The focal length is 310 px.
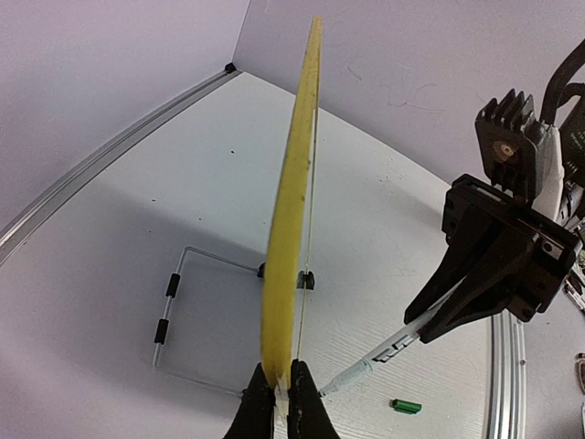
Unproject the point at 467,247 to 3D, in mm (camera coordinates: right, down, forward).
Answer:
(109, 20, 164)

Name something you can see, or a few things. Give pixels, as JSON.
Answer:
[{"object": "wire stand", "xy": [162, 331]}]

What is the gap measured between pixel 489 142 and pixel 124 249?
0.38 metres

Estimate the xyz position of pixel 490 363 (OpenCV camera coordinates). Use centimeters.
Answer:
(35.1, 25.5, 41.0)

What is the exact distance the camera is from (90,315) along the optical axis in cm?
28.9

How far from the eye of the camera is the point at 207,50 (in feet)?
2.05

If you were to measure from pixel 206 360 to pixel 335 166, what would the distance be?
42.5cm

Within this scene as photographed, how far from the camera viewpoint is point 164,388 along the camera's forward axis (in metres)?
0.27

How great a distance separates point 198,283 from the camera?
36.0cm

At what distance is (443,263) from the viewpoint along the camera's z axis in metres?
0.17

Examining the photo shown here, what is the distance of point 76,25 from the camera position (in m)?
0.28

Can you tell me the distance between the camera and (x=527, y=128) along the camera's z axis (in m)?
0.10

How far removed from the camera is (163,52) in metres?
0.49

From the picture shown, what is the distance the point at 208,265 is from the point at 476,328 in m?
0.46

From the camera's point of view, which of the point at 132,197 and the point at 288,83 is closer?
the point at 132,197

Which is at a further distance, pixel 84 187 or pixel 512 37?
pixel 512 37

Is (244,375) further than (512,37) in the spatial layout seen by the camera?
No

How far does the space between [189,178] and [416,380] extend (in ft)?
1.45
